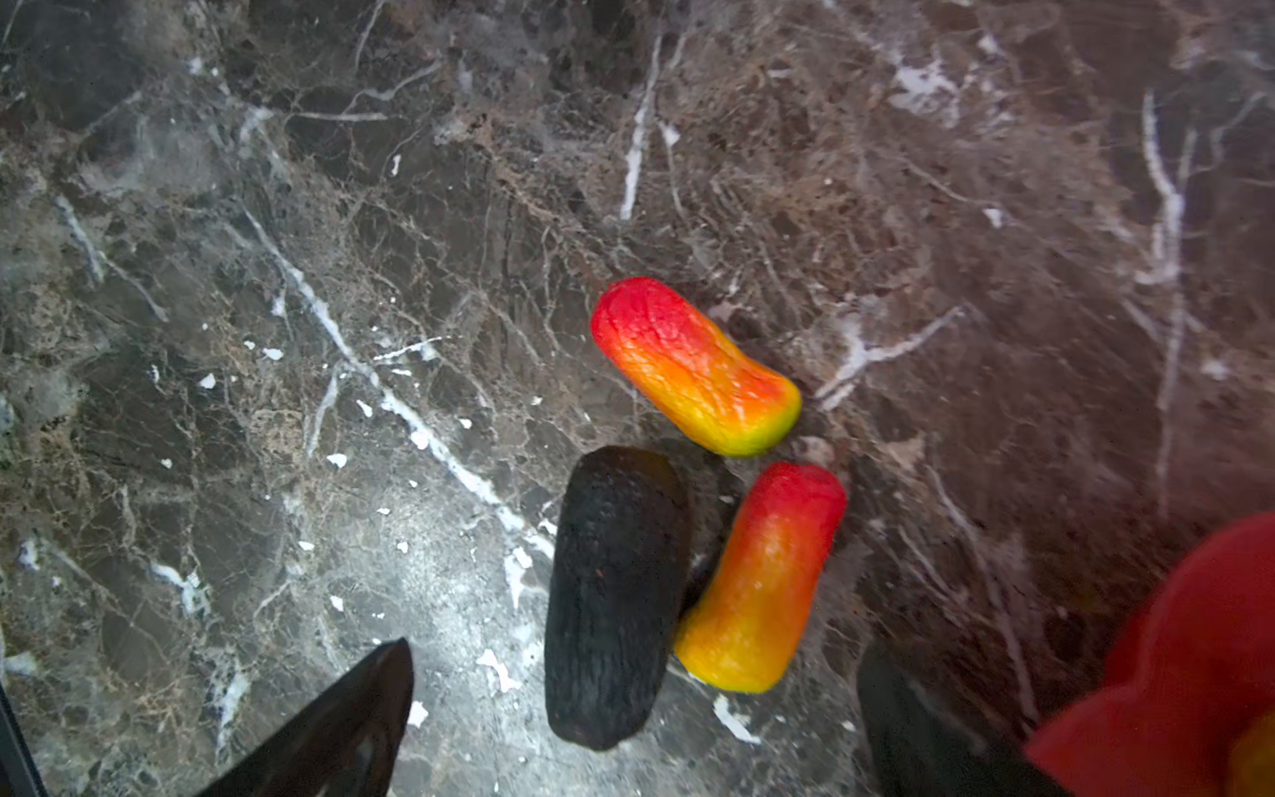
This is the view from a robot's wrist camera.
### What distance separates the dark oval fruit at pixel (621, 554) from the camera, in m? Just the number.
0.137

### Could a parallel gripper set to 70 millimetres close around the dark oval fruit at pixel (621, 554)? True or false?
true

